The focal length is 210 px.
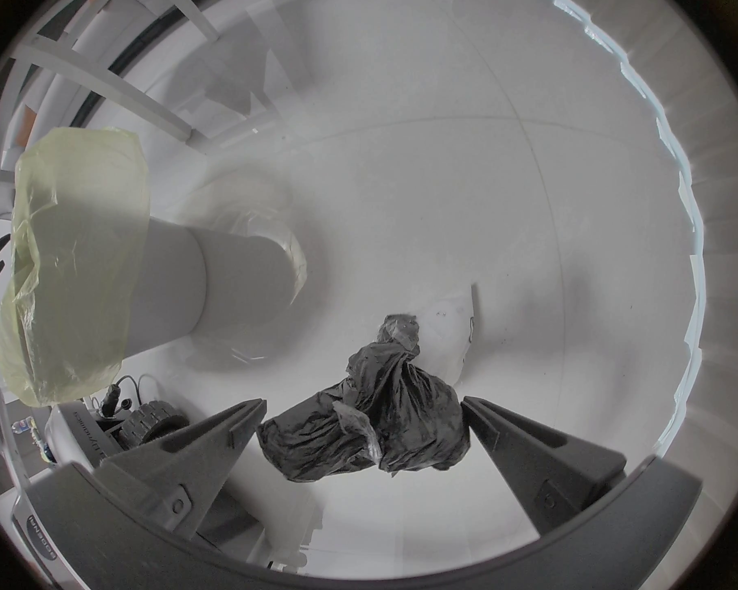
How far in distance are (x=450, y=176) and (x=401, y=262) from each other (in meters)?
0.117

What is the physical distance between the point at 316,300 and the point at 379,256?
0.088m

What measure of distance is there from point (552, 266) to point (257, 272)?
0.368 m

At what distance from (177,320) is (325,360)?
199 mm

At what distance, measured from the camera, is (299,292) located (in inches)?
9.47

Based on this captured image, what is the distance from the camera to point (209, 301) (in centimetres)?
25.4

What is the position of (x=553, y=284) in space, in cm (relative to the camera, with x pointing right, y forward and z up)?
(22.9, 21.3, 1.4)

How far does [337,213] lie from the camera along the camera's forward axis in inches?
9.07

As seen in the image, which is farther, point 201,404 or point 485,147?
point 201,404

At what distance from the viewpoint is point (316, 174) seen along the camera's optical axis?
0.753ft

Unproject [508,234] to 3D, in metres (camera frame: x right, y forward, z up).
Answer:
(0.161, 0.215, 0.070)

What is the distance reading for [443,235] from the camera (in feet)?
0.728

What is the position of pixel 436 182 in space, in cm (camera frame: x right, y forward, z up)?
(7.8, 21.8, 12.7)

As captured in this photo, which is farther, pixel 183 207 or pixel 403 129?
pixel 183 207

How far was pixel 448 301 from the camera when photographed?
0.226 meters

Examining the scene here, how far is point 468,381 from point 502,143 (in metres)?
0.299

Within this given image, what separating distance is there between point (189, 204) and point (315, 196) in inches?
8.57

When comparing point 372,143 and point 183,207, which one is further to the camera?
point 183,207

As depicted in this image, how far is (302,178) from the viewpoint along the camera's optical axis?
0.758 ft

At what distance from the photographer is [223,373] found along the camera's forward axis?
259 mm

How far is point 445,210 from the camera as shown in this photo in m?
0.219
